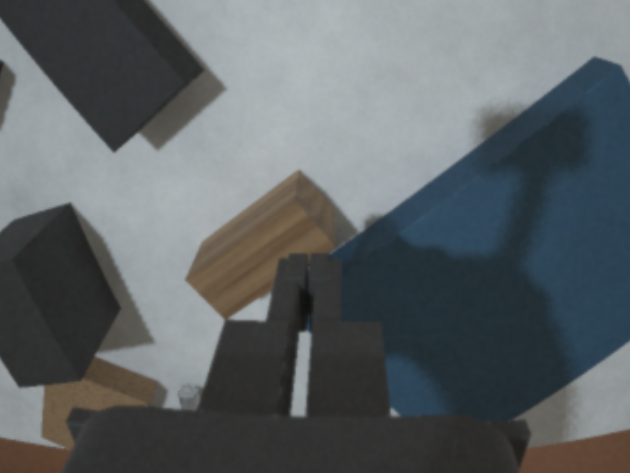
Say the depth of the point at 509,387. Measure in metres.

Around 0.311 metres.

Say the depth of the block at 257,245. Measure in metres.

Around 0.255 metres.

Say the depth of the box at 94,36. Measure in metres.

Around 0.216 metres.

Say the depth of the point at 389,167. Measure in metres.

Around 0.281 metres.

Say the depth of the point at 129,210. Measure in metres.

Around 0.296 metres.

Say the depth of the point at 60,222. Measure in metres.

Around 0.280 metres.

